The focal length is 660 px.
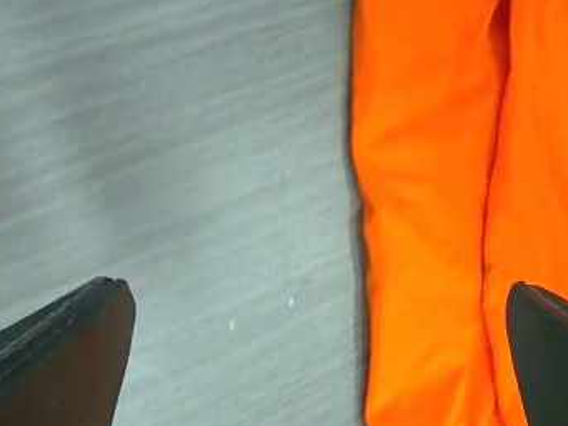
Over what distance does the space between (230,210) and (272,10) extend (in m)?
0.105

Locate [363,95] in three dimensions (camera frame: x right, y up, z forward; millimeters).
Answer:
(43, 63, 350)

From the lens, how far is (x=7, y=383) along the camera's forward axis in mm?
94

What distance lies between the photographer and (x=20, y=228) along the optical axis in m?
0.298

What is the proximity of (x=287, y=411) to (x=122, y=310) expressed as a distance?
22.6 centimetres

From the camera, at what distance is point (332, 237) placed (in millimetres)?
357

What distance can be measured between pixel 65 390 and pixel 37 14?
0.227 meters

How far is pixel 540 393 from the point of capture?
0.407 ft

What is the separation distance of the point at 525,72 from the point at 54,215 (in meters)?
0.273

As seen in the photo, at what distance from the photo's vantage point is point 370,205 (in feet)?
1.163

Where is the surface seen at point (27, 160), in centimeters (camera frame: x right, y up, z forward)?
(-11.3, 2.3, 29.7)

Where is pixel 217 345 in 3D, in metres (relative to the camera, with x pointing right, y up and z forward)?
(-0.033, -0.067, 0.335)

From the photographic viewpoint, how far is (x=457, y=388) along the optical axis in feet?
1.250

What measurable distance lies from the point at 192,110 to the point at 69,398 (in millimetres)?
223

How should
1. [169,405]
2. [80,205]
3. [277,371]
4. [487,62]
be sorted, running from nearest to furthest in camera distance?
[80,205] → [169,405] → [277,371] → [487,62]

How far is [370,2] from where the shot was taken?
0.347 m

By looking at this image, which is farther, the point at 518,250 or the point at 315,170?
the point at 518,250

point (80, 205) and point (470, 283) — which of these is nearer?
point (80, 205)

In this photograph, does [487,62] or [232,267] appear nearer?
[232,267]

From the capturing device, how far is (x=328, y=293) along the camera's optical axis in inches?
14.08

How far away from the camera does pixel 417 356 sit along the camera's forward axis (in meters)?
0.371

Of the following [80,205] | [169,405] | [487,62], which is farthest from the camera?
[487,62]

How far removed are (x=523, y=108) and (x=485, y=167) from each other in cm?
4.2
